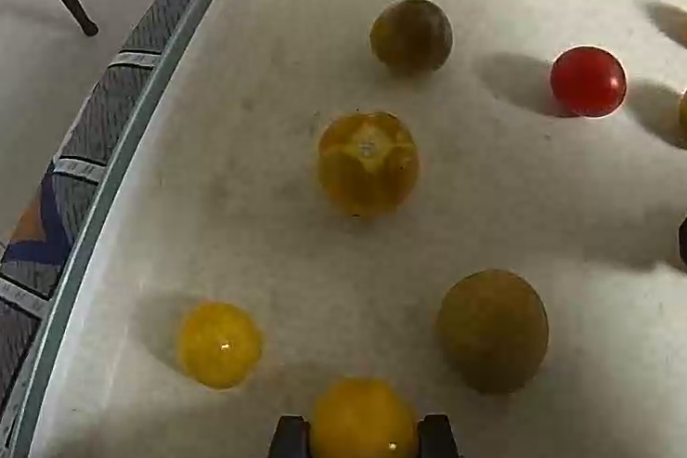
In a top-to-bottom list of what's in the photo, would the red tomato at (x=589, y=85) be placed ahead of the brownish-green fruit at (x=491, y=315)? Return JSON.
Answer: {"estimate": "yes"}
Which side should I shove the red tomato at (x=589, y=85) from, right or left, so it slides out of the frame across the closer side edge? Return JSON.
Answer: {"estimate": "left"}
